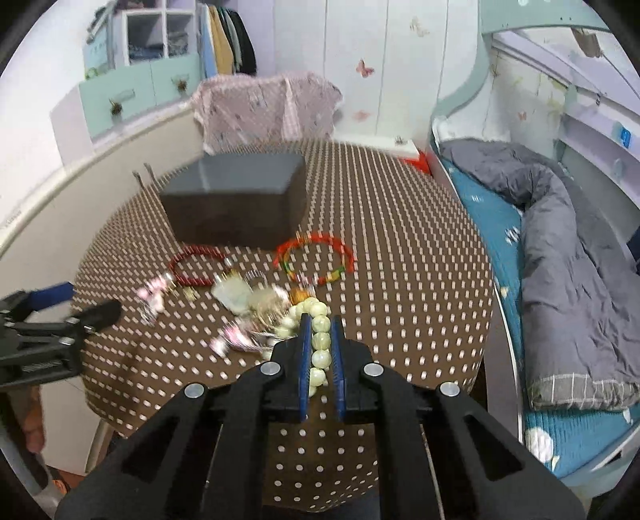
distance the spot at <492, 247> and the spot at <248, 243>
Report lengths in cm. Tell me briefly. Somewhere around 76.7cm.
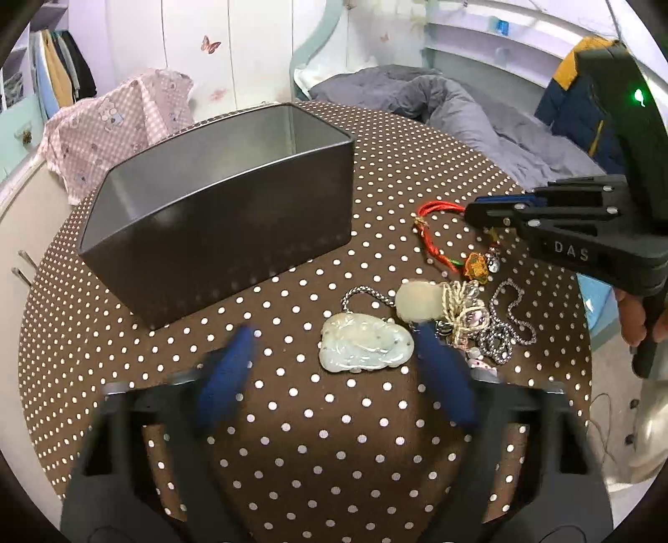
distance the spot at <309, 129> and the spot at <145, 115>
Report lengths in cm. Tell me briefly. Somewhere around 85.1cm.
